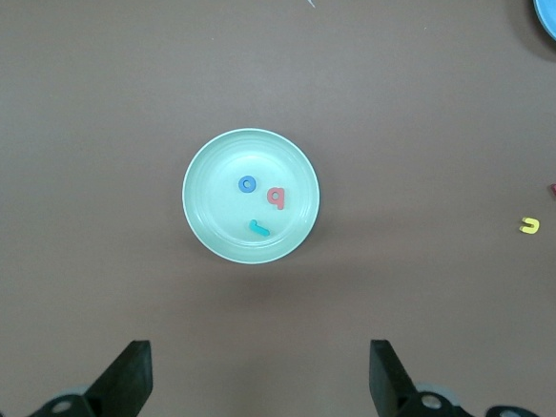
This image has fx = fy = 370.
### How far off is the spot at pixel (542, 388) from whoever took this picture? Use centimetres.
60.7 cm, roughly.

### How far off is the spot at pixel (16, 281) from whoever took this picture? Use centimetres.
58.5 cm, roughly.

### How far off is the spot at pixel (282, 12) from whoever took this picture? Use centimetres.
51.4 cm, roughly.

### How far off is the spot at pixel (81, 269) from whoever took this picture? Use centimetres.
58.1 cm, roughly.

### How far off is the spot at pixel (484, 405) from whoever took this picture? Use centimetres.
61.3 cm, roughly.

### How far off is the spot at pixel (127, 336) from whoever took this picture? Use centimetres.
59.9 cm, roughly.

